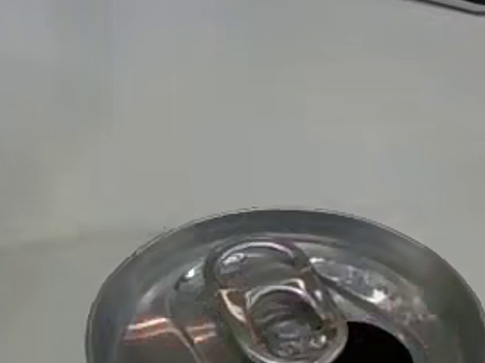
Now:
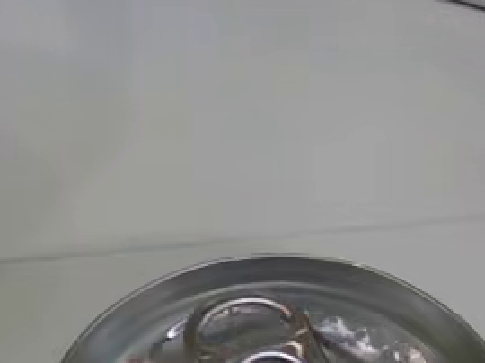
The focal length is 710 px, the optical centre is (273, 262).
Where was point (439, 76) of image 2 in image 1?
[413, 72]
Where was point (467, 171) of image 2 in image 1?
[439, 160]
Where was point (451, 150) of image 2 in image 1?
[424, 140]
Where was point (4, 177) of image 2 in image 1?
out of view
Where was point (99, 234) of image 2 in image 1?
[86, 227]
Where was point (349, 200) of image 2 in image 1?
[325, 189]
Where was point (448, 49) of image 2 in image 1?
[421, 47]
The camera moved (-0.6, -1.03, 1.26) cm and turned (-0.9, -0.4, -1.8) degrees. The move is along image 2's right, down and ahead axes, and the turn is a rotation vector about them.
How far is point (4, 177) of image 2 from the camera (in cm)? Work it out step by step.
Same point in image 1: out of view, so can't triangulate
Depth by eye ~ 30.6 cm
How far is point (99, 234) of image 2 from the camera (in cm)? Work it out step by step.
Same point in image 1: (86, 227)
Lens distortion: small
Without the rotation = (86, 227) rotated by (0.9, 0.4, 1.8) degrees = (92, 210)
Parallax in y = 210 - 234 = -24 px
Pixels from centre = 210 - 262 = -52 px
Depth = (focal length * move down - pixels from centre * move ahead) / parallax = (710 * (-1.03) - (-52) * 1.26) / (-24) = (-731.3 - (-65.52)) / (-24) = -665.78 / (-24) = 27.7 cm
